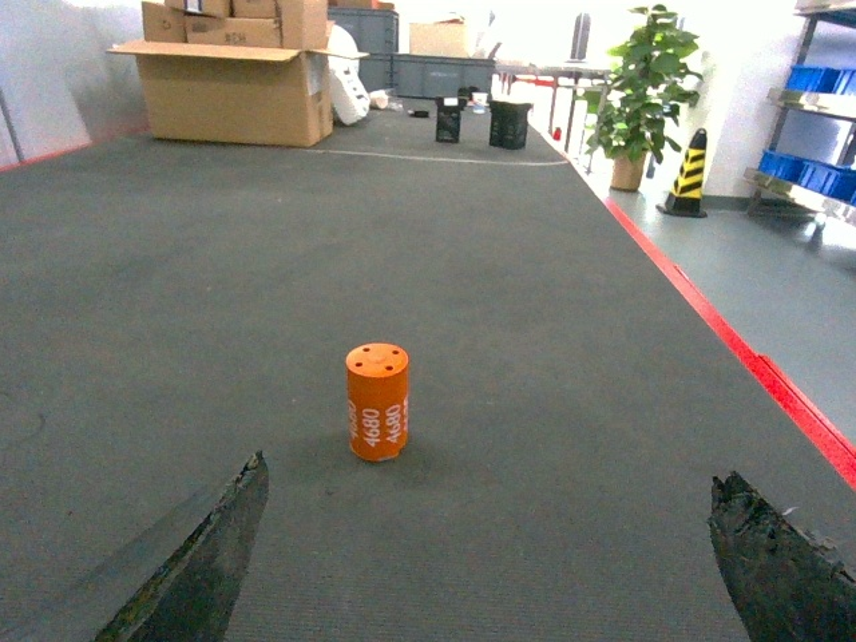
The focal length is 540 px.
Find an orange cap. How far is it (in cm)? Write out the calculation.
Position in the image: (380, 400)
Opposite edges: (377, 343), (377, 462)
Size in the image = 462 - 343 = 119 px
Physical size ≈ 8.6 cm
Distance from the camera = focal length × physical size / size in the image = 540 × 8.6 / 119 = 39.0 cm
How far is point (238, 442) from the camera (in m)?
0.405
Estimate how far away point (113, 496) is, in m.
0.361
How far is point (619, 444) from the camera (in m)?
0.413
